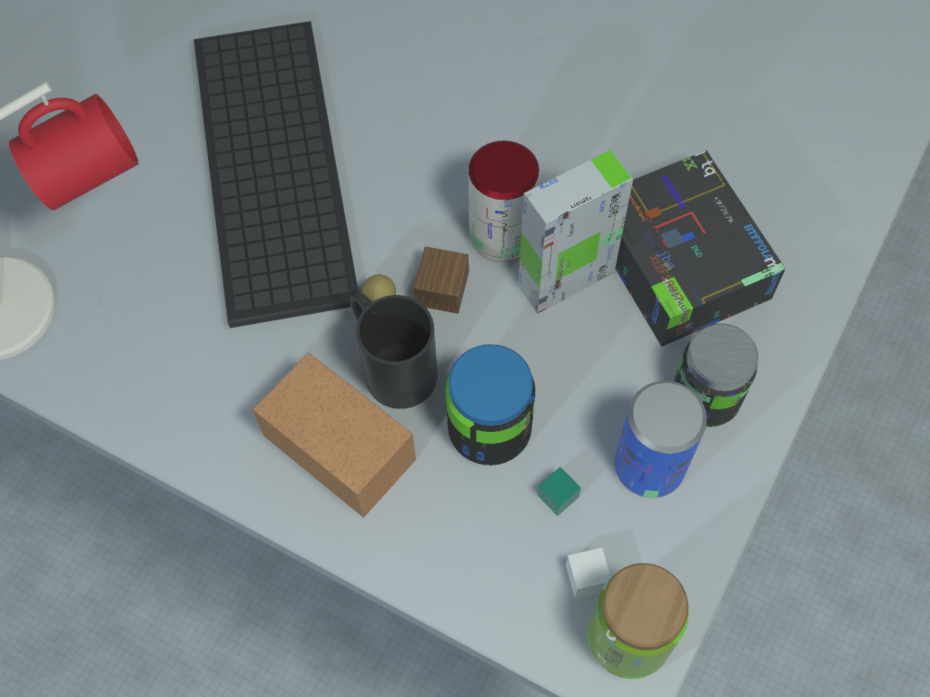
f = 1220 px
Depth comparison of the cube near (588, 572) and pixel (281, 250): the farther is pixel (281, 250).
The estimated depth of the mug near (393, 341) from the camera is 118.1 cm.
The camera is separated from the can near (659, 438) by 101.6 cm.
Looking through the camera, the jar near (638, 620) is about 95.3 cm away.
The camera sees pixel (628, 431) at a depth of 103.4 cm.
